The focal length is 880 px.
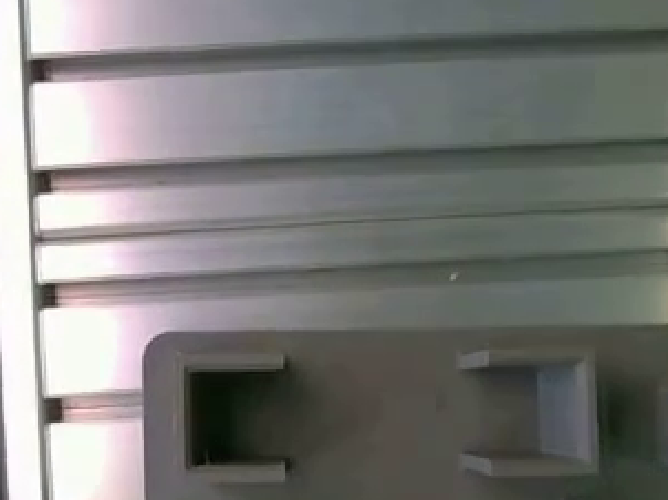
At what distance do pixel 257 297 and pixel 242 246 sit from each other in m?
0.019

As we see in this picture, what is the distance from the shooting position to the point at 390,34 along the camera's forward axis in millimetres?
323

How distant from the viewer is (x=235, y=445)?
0.290m

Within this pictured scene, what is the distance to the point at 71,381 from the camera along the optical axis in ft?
0.971

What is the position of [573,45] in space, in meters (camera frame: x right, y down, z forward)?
(0.085, -0.072, 0.329)

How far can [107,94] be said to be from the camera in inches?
12.31

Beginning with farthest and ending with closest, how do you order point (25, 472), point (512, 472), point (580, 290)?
point (580, 290) > point (25, 472) > point (512, 472)

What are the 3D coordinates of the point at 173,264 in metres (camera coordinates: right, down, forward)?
(-0.056, 0.005, 0.305)

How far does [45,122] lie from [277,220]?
0.089 meters

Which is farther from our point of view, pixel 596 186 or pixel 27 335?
pixel 596 186

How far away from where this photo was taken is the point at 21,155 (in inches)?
12.06

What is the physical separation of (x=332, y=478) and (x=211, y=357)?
0.066m

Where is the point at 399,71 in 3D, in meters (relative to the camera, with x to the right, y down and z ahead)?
(0.023, -0.062, 0.322)

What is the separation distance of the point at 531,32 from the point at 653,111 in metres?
0.052

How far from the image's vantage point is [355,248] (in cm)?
31.1

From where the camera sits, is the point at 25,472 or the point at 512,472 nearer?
the point at 512,472

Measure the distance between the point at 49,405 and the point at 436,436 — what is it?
13.5 centimetres

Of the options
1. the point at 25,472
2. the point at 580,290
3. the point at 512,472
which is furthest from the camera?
the point at 580,290

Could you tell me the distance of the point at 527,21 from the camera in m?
0.328

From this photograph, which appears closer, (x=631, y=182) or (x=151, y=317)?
(x=151, y=317)

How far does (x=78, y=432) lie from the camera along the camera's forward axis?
0.961ft

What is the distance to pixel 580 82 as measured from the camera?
12.84 inches

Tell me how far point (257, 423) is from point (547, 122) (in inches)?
5.81
